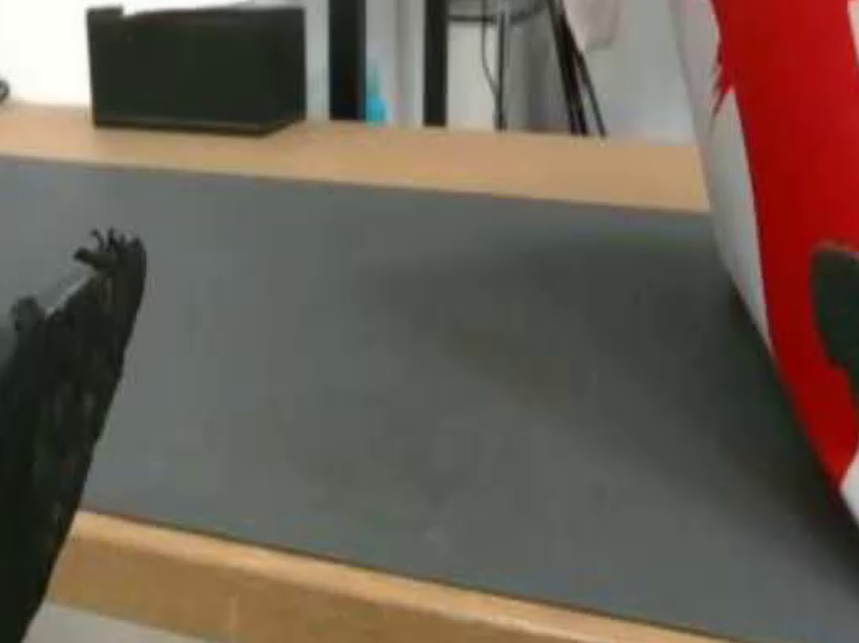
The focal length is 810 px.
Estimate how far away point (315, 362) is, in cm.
37.4
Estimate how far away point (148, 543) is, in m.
0.27
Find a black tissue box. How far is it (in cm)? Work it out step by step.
Position in the image: (196, 68)
Edges: (88, 73), (304, 68)
Size in the image = √((304 - 88)² + (73 - 68)²) = 216 px
Actual size ≈ 22.7 cm
Depth = focal length · actual size / size in the image = 810 · 22.7 / 216 = 85.1 cm
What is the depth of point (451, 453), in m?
0.32
